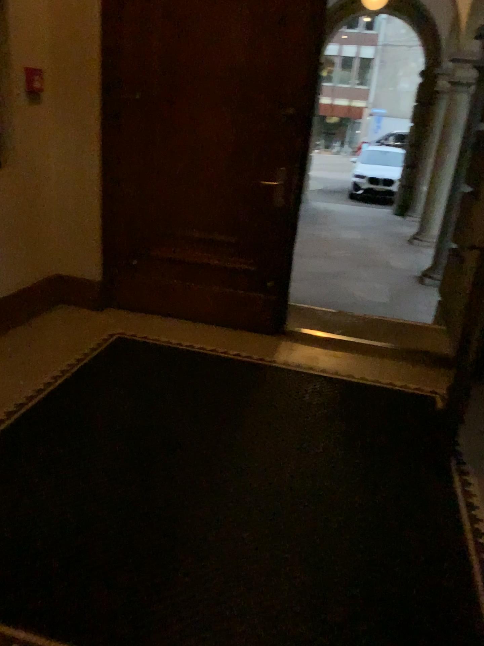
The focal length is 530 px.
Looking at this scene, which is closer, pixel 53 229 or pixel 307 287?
pixel 53 229

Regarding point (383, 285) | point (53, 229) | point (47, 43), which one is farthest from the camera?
point (383, 285)

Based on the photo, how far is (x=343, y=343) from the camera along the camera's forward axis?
3.63 metres

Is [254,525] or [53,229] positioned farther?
[53,229]

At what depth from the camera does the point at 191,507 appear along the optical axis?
2.05 m

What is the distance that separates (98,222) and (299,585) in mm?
2767

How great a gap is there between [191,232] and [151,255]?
345 millimetres

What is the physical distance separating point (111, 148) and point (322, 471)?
2505mm

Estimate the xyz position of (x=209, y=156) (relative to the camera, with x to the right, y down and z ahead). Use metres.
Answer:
(-0.21, -1.03, 3.45)

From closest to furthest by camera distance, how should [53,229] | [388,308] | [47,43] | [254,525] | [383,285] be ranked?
1. [254,525]
2. [47,43]
3. [53,229]
4. [388,308]
5. [383,285]

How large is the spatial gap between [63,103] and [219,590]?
3.06 metres

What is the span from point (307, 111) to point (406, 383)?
5.69 feet

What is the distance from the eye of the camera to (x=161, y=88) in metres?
3.37

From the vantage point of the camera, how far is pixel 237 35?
3180 mm

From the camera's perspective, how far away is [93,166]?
3604mm

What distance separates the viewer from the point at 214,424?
262 centimetres

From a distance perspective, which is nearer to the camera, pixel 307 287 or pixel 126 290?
pixel 126 290

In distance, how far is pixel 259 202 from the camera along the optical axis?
3.46m

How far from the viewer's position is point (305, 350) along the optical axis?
11.5 feet

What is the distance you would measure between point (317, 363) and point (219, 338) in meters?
0.69

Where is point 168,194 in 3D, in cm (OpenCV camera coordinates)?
(-49, -82, 359)

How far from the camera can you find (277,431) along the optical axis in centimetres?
261

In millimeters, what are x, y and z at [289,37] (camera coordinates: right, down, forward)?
(284, -1612, 3092)
